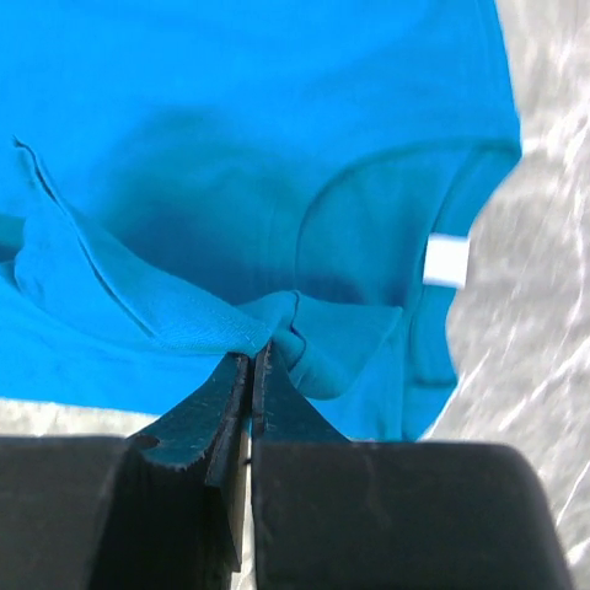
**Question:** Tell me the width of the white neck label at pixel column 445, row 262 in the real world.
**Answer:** 2.4 centimetres.

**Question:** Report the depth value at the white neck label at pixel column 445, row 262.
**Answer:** 28.2 centimetres.

